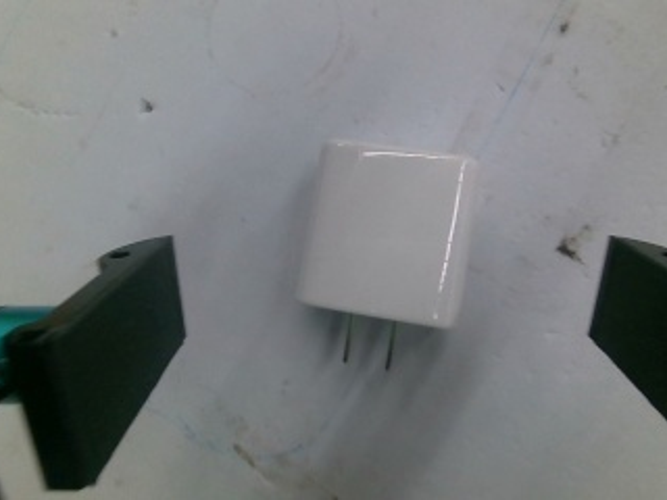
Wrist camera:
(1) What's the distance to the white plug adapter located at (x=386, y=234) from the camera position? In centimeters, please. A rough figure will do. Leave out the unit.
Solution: 12
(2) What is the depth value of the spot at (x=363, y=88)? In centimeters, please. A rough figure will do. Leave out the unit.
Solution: 15
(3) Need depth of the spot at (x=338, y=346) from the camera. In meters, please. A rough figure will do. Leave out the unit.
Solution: 0.15
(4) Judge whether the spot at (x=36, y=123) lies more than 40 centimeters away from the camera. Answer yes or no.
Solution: no
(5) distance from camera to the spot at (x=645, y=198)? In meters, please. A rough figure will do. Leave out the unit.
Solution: 0.14
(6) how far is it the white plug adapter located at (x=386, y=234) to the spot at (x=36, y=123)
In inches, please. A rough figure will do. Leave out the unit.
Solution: 5
